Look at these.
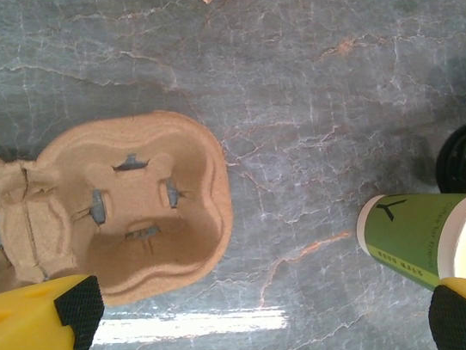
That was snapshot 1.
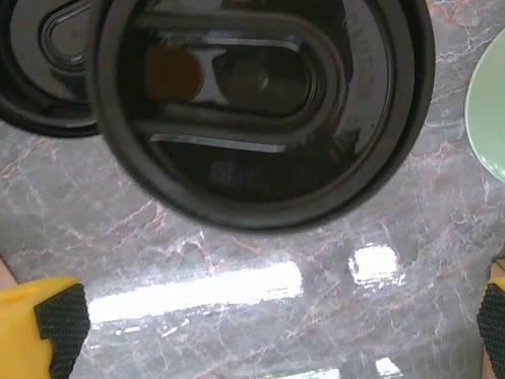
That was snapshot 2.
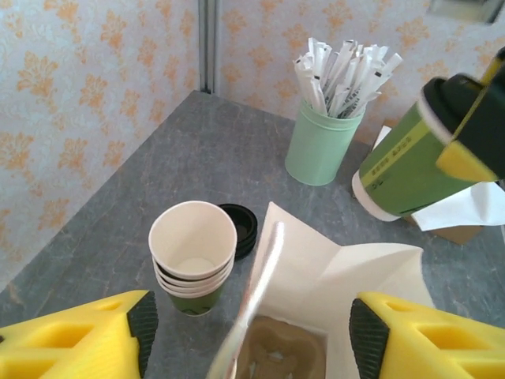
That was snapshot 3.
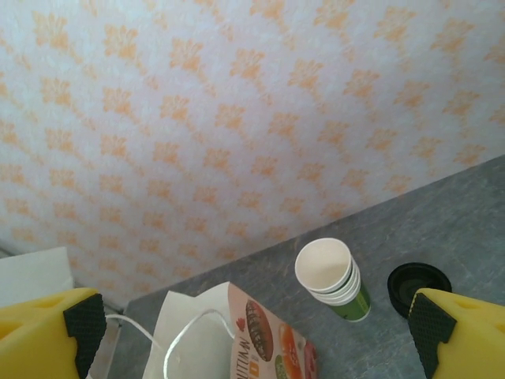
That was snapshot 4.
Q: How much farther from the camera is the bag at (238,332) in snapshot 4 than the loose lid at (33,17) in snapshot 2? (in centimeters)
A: 17.4 centimetres
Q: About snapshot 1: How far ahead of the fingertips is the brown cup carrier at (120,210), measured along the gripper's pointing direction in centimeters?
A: about 12.0 centimetres
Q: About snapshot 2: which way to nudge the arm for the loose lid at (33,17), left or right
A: left
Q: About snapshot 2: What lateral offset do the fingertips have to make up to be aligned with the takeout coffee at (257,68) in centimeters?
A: 0.6 centimetres left
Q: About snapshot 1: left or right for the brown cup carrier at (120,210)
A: left
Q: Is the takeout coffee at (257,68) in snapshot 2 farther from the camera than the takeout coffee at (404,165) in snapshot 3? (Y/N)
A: N
